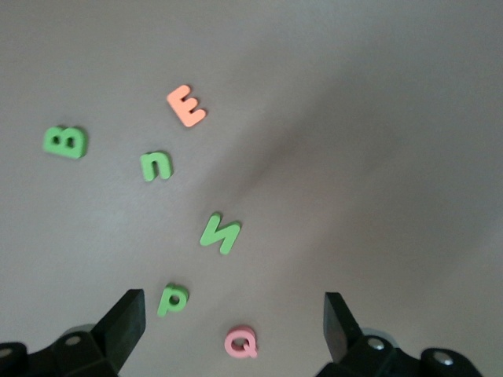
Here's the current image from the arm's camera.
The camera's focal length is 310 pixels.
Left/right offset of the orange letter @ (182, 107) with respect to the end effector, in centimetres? Something like 5.0 centimetres to the left.
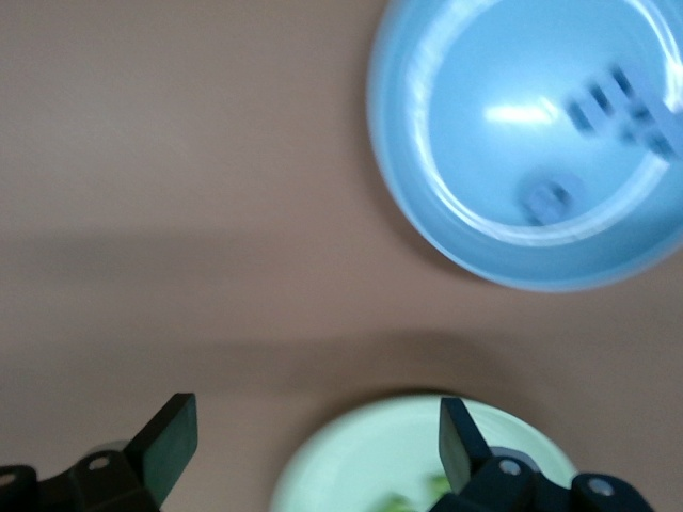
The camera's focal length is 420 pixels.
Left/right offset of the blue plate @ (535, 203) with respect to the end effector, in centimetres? Something like 12.0 centimetres to the right.
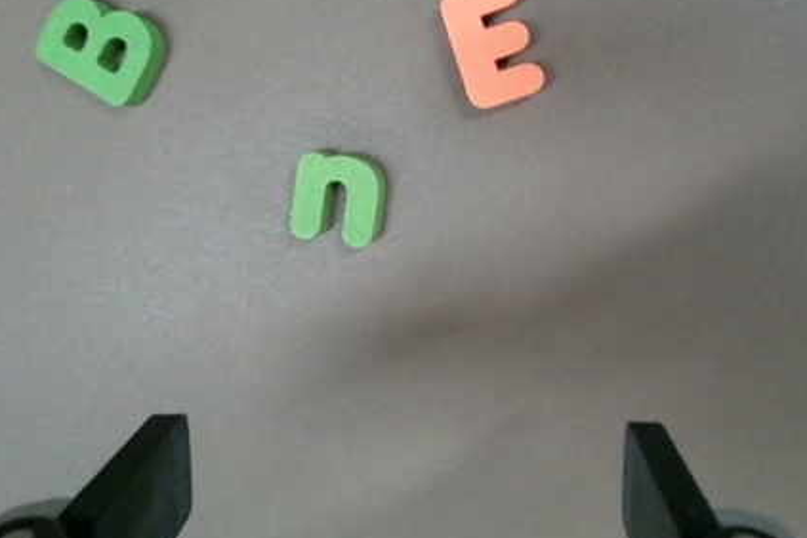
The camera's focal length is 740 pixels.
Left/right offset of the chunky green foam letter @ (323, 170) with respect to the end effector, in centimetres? Something like 2.5 centimetres to the left.
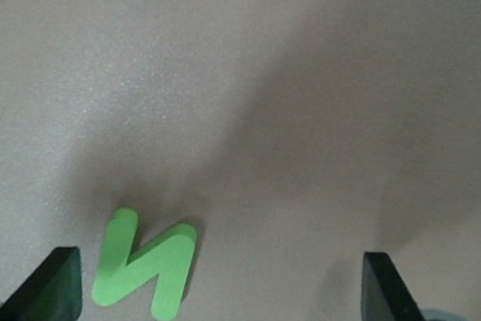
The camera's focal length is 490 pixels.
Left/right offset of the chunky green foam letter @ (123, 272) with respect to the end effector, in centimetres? Something like 3.3 centimetres to the left.
